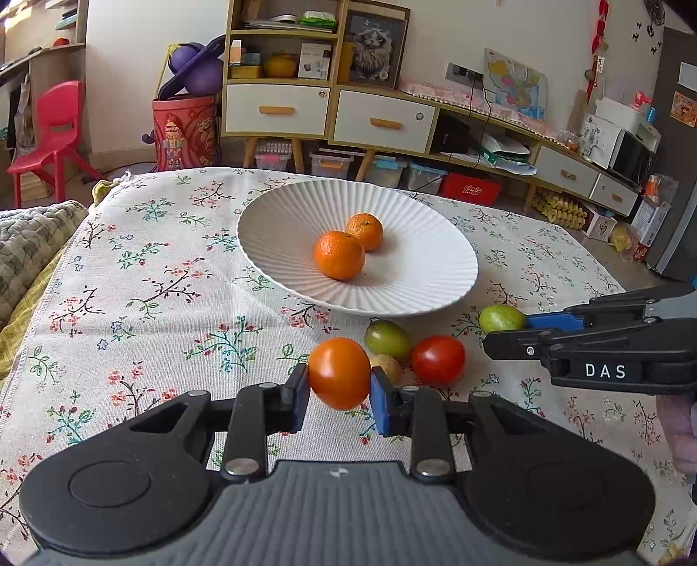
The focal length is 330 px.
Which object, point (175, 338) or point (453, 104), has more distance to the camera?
point (453, 104)
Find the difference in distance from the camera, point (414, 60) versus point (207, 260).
815 mm
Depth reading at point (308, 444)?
171 mm
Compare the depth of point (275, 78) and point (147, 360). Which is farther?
point (275, 78)
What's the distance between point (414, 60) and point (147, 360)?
1460 mm
